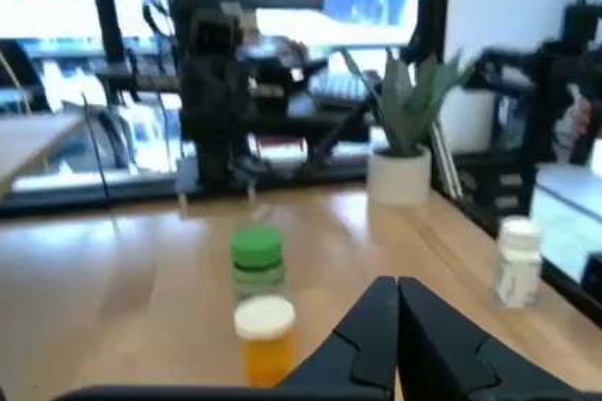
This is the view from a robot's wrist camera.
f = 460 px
> Would the white cap near (265, 313) have to move rightward in the image to sit directly above or below the white bottle near (518, 241)?
yes
> From which side should air be blown at the white bottle near (518, 241) to move it toward the photo's middle, left or right?
right
